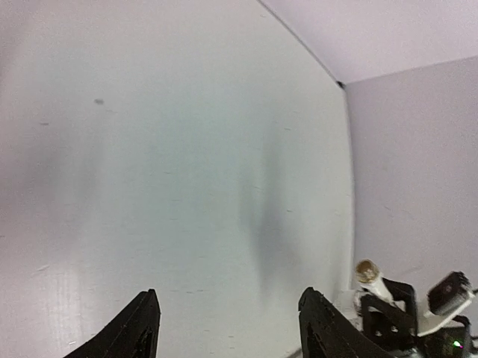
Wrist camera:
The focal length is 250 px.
How far in front of the tool tip does the small white elbow fitting sit along the approach axis, ignoring sideways offset in millimeters?
Answer: Approx. 87mm
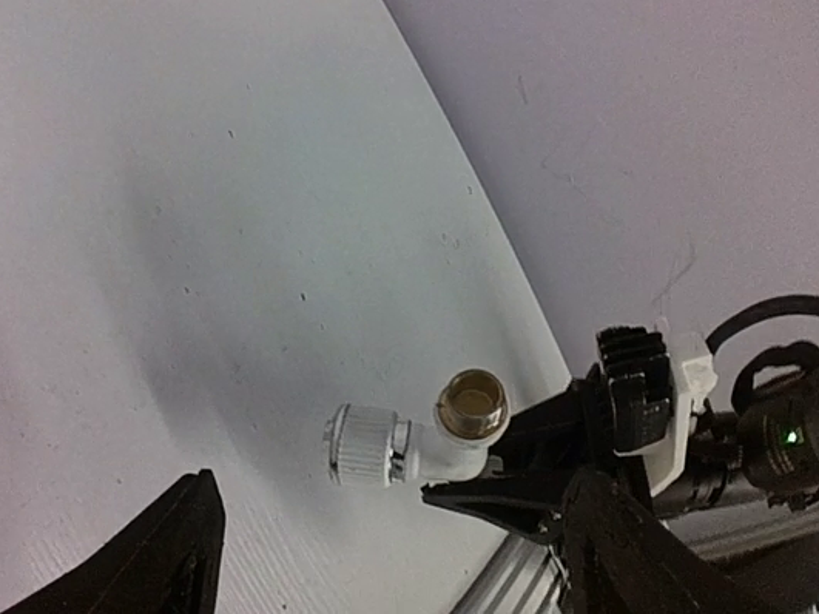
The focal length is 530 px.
How far in front of the tool tip does the small white elbow fitting at (377,448) sit along the approach axis, ignoring sideways offset in millimeters?
Answer: Approx. 88mm
